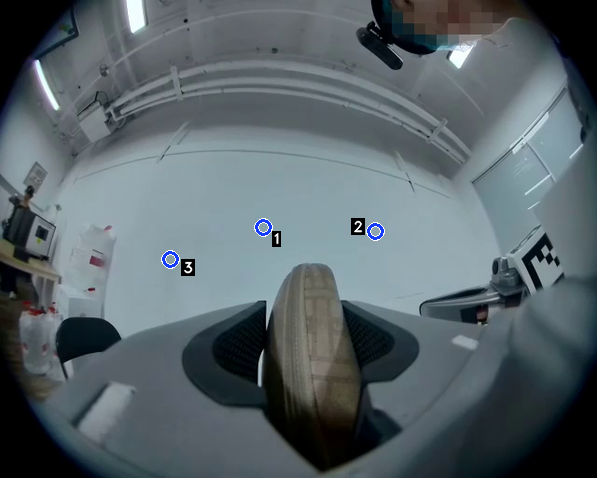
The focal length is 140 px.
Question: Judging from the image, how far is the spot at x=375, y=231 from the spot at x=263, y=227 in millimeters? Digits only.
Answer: 705

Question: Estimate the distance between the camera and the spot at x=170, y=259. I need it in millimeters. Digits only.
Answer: 610

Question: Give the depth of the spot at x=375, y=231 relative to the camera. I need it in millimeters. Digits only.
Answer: 860

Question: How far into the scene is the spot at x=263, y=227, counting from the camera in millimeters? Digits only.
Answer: 761

